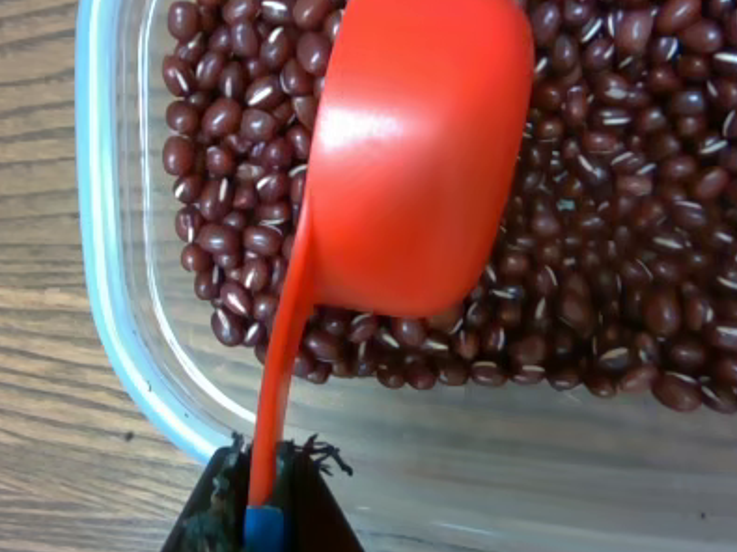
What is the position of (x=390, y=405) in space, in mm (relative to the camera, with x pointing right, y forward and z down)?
(6, 172, 36)

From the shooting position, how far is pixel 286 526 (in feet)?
0.232

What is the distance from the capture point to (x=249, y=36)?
4.57 inches

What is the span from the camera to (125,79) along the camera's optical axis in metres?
0.099

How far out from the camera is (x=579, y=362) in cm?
12.7

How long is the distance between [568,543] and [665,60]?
120mm

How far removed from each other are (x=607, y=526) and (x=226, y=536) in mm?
132

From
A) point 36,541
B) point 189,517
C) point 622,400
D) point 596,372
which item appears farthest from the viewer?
point 36,541

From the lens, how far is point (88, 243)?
0.325 ft

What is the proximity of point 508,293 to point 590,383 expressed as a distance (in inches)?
0.90

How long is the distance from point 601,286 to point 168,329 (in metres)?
0.118

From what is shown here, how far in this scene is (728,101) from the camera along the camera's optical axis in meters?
0.121

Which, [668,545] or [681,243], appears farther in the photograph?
[668,545]

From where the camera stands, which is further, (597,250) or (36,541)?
(36,541)

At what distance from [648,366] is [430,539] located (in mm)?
85

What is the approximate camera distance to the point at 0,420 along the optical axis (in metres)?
0.194

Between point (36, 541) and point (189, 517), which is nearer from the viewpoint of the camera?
point (189, 517)

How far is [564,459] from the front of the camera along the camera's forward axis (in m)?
0.166

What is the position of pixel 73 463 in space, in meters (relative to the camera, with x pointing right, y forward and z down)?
(-0.098, 0.191, 0.063)

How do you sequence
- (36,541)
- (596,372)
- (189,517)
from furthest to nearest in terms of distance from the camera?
1. (36,541)
2. (596,372)
3. (189,517)

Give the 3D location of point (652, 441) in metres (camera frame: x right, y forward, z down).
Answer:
(0.069, 0.163, 0.041)

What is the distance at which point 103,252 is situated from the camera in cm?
9.9

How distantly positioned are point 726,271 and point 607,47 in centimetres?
4.8
